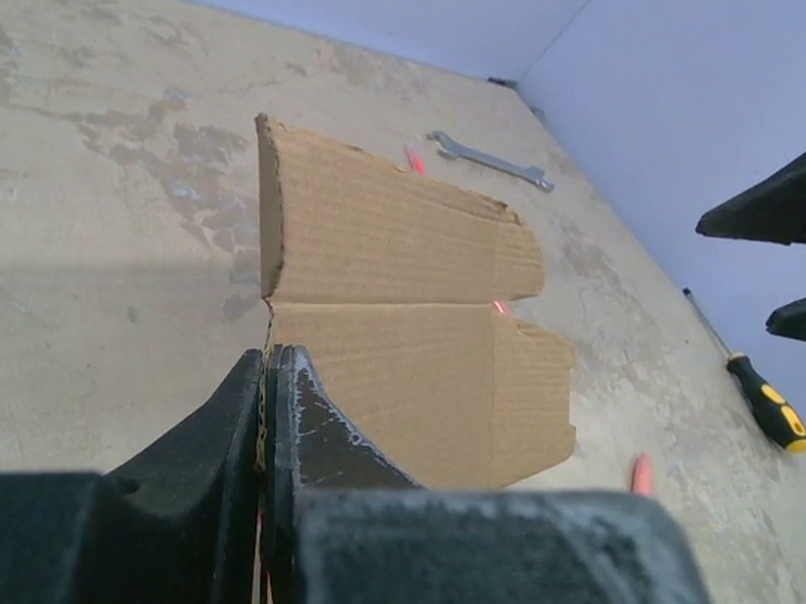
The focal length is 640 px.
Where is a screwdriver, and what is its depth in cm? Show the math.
Pixel: (773, 413)
Edges: (683, 294), (801, 450)
Size in the image = sqrt((801 - 683)^2 + (450 - 294)^2) = 196 px
Physical size: about 19.0 cm
Distance = focal length * physical size / size in the image = 640 * 19.0 / 196 = 62.0 cm
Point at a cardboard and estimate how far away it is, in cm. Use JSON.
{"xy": [396, 249], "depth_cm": 20.6}
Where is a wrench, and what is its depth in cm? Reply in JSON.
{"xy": [453, 149], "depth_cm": 63.8}
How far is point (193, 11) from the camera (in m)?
0.571
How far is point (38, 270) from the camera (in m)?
0.315
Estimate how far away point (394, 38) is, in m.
0.771
